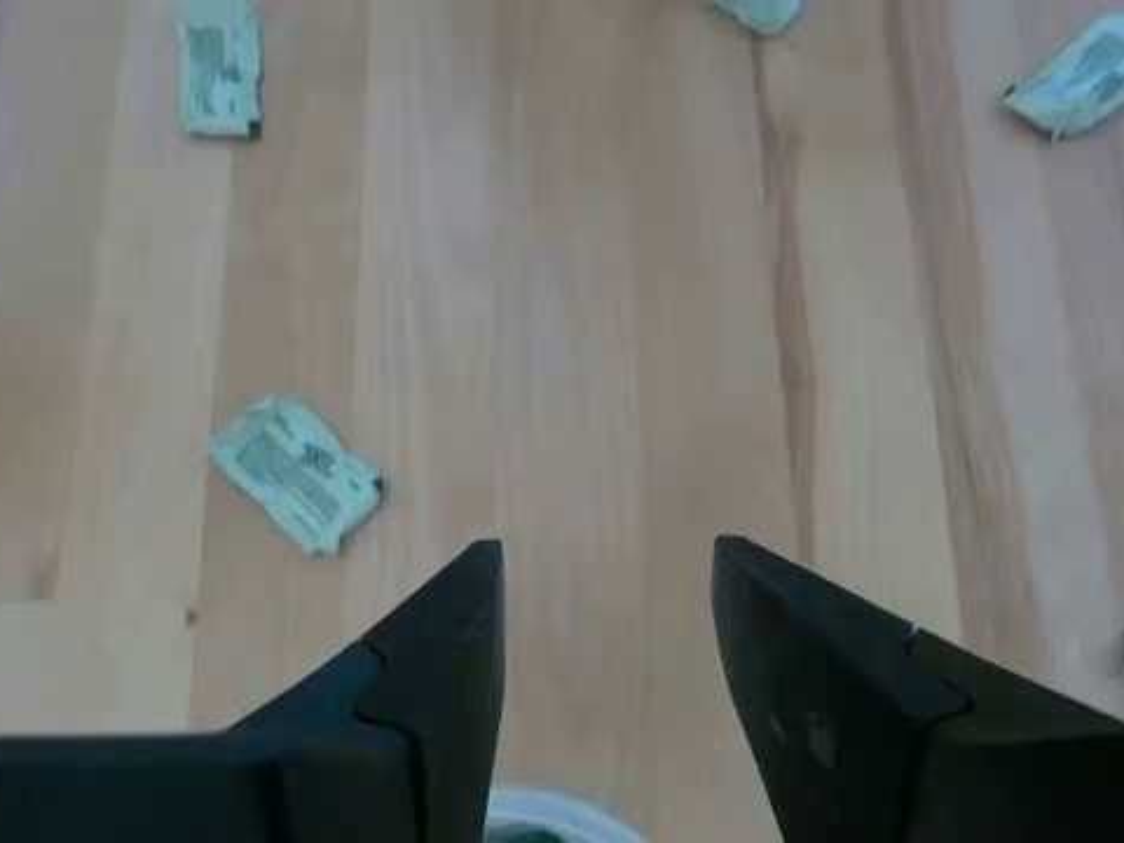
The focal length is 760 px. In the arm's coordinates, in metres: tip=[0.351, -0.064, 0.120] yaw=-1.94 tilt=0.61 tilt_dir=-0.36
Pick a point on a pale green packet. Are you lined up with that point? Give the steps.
Pale green packet: at (1118, 57)
Spot straight below the gripper: (569, 598)
Offset right in the picture ≈ 0.190 m
Offset up in the picture ≈ 0.181 m
Picture right, in the arm's axes = (cos(yaw), sin(yaw)) = (cos(-1.94), sin(-1.94)) = (-0.361, -0.933)
Picture up, in the arm's axes = (-sin(yaw), cos(yaw)) = (0.933, -0.361)
Move = offset right × picture right + offset up × picture up = 0.190 × (-0.361, -0.933) + 0.181 × (0.933, -0.361) = (0.100, -0.243) m
Target = tip + move = (0.351, -0.064) + (0.100, -0.243) = (0.451, -0.307) m
Length of the move = √(0.100² + (-0.243)²) = 0.263 m
Lined up (within 0.02 m)? 0.263 ≥ 0.02, so no
